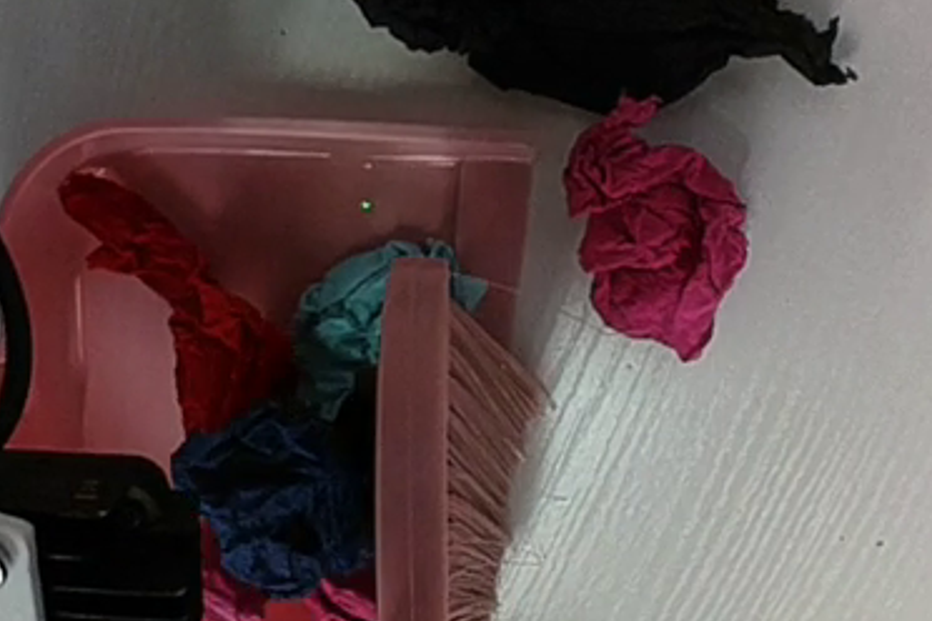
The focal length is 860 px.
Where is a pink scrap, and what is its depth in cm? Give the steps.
Pixel: (662, 246)
Endpoints: (574, 147), (717, 308)
Size in the image = √((717 − 574)² + (308 − 147)²) = 215 px
Actual size ≈ 4.5 cm
Depth = focal length × actual size ÷ size in the image = 860 × 4.5 ÷ 215 = 18.0 cm
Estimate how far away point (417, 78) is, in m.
0.191
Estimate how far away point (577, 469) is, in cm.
20.4
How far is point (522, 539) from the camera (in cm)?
21.2
